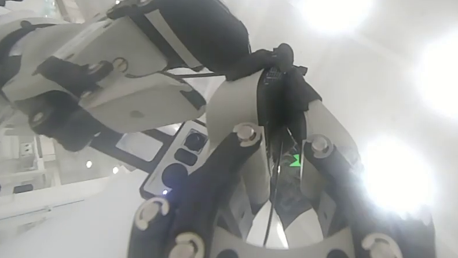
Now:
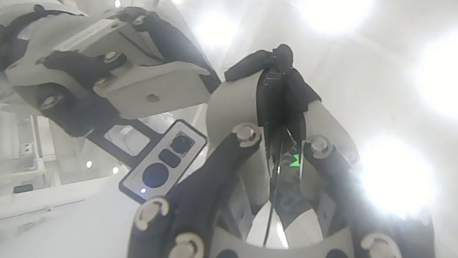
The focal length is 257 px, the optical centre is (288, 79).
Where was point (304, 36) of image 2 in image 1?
[305, 36]
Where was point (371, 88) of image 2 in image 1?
[371, 89]
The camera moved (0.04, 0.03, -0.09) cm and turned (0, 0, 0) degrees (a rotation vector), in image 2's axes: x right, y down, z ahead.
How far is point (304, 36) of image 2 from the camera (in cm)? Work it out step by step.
In image 1: (305, 36)
Lens distortion: small
Corrected for the turn = (305, 36) rotated by (0, 0, 0) degrees = (305, 36)
Disparity in x = 305 - 304 = 1 px, too small to triangulate
Depth ≈ 456.2 cm
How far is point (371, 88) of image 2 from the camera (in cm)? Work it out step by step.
In image 1: (371, 89)
Lens distortion: small
Corrected for the turn = (371, 89) rotated by (0, 0, 0) degrees = (371, 89)
Disparity in y = 89 - 88 = 1 px, too small to triangulate
Depth ≈ 416.0 cm
